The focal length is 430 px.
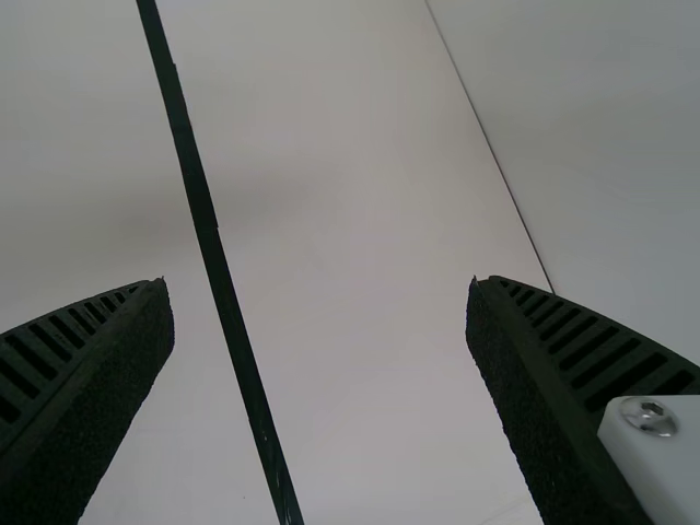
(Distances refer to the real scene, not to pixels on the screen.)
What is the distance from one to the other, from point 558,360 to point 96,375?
85 millimetres

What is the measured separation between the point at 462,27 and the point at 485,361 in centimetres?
46.9

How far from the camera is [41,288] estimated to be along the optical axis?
34.1cm

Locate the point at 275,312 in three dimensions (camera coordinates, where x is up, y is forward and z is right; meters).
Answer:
(-0.044, 0.374, -0.066)

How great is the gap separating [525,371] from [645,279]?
33.7cm

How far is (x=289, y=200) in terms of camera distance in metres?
0.406

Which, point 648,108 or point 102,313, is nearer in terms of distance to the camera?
point 102,313

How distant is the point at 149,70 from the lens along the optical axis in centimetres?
41.3

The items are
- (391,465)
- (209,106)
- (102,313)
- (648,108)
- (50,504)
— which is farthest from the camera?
(209,106)

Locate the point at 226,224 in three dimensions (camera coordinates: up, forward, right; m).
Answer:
(0.033, 0.387, -0.111)

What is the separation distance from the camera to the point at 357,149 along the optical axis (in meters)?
0.436

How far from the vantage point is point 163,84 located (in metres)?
0.412

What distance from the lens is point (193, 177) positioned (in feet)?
1.286

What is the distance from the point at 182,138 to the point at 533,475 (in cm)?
40.6

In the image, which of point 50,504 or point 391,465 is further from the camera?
point 391,465

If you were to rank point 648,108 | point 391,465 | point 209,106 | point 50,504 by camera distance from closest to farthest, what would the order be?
point 50,504
point 648,108
point 391,465
point 209,106

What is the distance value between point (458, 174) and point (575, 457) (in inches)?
16.51

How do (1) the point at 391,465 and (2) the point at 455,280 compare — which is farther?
(2) the point at 455,280

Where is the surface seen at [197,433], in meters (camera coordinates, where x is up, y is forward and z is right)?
(-0.135, 0.335, -0.120)

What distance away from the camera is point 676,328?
33.2 centimetres

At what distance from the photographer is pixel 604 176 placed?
357mm

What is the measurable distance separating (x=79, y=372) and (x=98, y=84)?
415 mm

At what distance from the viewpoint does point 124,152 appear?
385 millimetres
